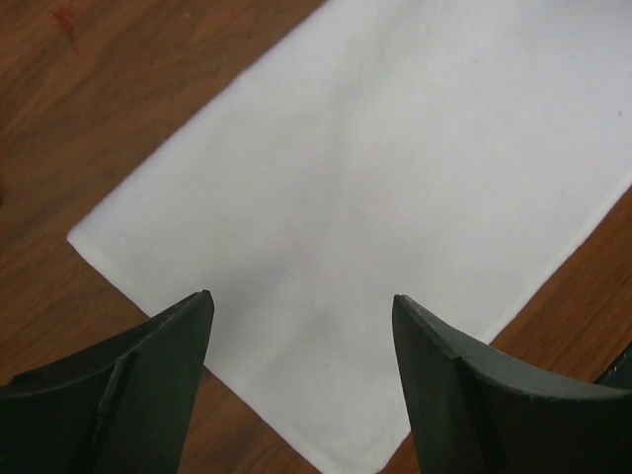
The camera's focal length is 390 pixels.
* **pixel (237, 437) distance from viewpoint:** 0.234 m
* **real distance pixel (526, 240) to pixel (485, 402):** 0.241 m
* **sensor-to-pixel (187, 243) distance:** 0.222 m
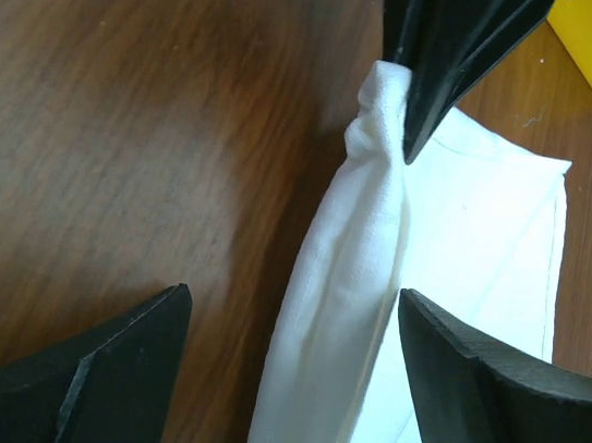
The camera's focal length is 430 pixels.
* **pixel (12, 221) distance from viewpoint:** 0.132 m
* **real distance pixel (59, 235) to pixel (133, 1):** 0.088 m
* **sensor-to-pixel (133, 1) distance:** 0.158 m
